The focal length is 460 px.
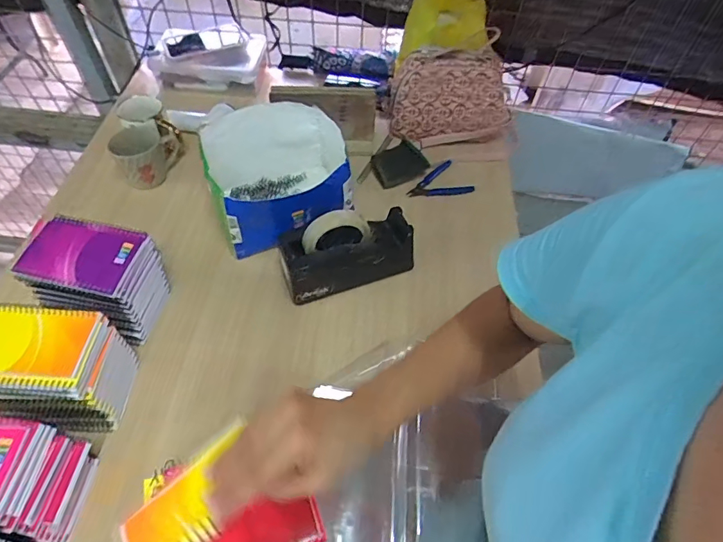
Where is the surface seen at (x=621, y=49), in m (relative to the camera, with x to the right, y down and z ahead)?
(0.652, -0.557, 1.155)

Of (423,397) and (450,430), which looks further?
(450,430)

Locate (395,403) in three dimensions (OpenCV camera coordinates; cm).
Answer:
(3.0, 11.5, 39.8)

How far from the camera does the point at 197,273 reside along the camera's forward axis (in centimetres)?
75.3

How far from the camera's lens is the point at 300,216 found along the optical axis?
2.394ft

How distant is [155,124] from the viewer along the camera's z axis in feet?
2.860

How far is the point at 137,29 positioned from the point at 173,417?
39.48 inches

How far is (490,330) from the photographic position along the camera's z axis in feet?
1.425

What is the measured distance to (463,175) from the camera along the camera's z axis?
0.930 meters

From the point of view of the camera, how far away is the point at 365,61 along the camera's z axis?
114.0 centimetres

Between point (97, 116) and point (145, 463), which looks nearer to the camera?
point (145, 463)

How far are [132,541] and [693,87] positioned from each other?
155.0 centimetres

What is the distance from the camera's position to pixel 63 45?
1118 mm

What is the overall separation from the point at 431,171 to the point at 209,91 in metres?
0.583

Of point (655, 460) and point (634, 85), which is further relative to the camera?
point (634, 85)

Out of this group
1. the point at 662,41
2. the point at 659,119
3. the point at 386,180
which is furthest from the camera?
the point at 659,119

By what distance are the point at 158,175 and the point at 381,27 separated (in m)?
0.651

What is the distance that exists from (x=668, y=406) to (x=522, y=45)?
3.777 feet

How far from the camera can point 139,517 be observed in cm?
38.8

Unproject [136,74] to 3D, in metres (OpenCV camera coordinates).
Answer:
(-0.554, -0.483, 1.133)

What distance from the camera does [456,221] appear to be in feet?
2.889

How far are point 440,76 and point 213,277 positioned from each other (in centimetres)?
58.1

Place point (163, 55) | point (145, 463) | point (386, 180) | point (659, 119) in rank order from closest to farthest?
point (145, 463), point (386, 180), point (163, 55), point (659, 119)
